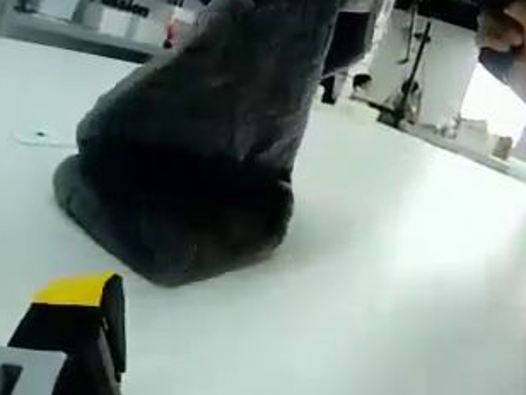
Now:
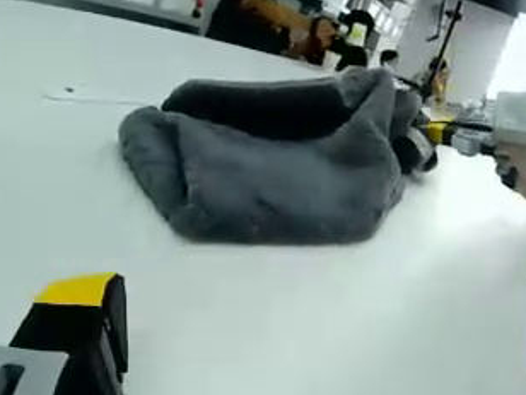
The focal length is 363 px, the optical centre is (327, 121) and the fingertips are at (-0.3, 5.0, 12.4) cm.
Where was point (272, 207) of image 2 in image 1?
[231, 235]
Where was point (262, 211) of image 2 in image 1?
[221, 239]
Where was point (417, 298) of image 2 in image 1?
[408, 308]
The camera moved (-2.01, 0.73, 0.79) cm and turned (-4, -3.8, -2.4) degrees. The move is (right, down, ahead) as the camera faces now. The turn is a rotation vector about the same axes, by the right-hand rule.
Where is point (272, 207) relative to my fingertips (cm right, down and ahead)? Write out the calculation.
Match in image 1: (231, 235)
Lens distortion: too large to triangulate
Estimated depth ~ 23.3 cm
Right of the camera ~ -3.6 cm
Down from the camera ~ 5.7 cm
Offset = (right, down, depth) - fingertips = (-3.6, 5.7, 23.3) - (-0.3, 5.0, 12.4) = (-3.3, 0.7, 10.9) cm
Between the fingers? no
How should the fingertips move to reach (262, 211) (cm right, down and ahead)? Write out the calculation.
Match in image 1: (221, 239)
Lens distortion: too large to triangulate
Estimated depth ~ 22.5 cm
Right of the camera ~ -4.2 cm
Down from the camera ~ 5.7 cm
Offset = (right, down, depth) - fingertips = (-4.2, 5.7, 22.5) - (-0.3, 5.0, 12.4) = (-3.9, 0.7, 10.1) cm
Between the fingers? no
